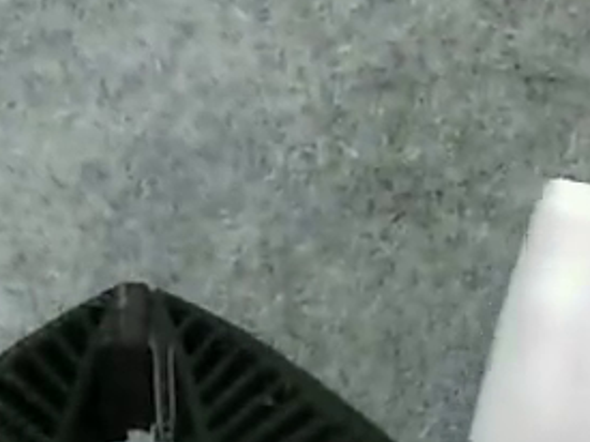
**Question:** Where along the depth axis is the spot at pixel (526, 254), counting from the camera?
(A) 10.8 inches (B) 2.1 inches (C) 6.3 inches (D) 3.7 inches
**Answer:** C

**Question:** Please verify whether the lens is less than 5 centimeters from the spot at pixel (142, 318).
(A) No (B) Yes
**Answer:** A

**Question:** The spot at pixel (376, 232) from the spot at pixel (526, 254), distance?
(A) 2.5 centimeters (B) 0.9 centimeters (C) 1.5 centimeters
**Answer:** A

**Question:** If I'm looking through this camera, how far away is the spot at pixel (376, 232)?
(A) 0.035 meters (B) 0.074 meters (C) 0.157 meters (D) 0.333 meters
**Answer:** C

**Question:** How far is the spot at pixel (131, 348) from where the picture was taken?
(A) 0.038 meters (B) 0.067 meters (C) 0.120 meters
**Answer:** C

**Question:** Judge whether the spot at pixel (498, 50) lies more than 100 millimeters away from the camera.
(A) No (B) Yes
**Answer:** B

